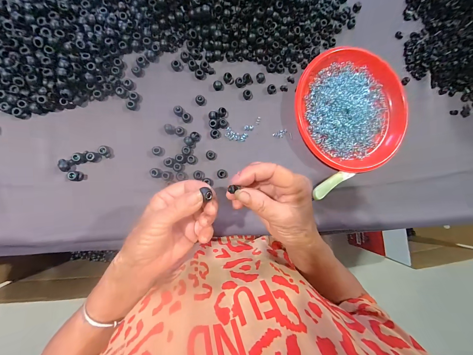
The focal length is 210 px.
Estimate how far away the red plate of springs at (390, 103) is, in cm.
39.6
